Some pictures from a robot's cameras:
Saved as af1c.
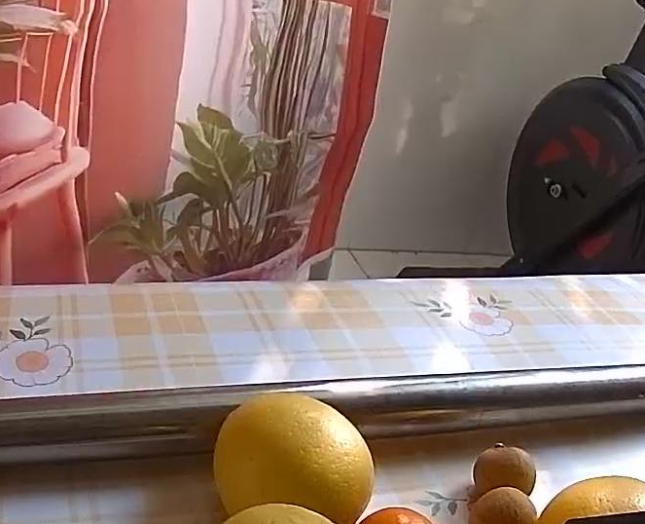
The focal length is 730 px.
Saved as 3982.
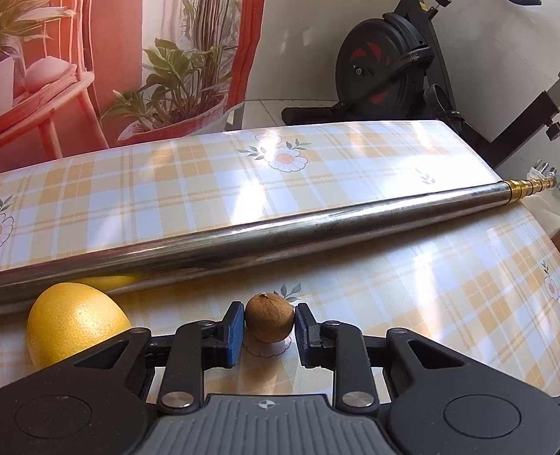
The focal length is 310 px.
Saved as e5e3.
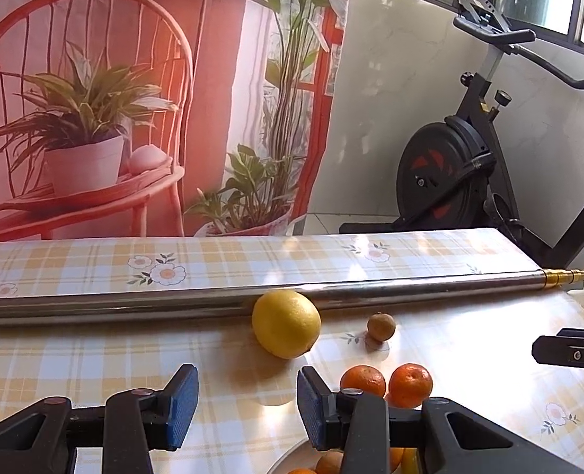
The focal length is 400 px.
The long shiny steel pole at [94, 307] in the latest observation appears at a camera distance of thirty-one centimetres.
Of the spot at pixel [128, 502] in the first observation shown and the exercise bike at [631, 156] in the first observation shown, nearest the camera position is the spot at pixel [128, 502] in the first observation shown.
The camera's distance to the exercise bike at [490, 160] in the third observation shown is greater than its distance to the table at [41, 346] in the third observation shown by eighty-four centimetres.
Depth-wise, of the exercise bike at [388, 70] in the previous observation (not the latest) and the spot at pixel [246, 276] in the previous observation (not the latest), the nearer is the spot at pixel [246, 276] in the previous observation (not the latest).
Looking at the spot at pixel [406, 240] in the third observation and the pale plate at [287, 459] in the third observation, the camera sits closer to the pale plate at [287, 459] in the third observation.
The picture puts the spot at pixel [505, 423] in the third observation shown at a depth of thirty centimetres.
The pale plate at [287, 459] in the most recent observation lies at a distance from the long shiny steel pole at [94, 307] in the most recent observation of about twenty-one centimetres.
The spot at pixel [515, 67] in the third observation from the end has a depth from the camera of one hundred fifty-two centimetres.
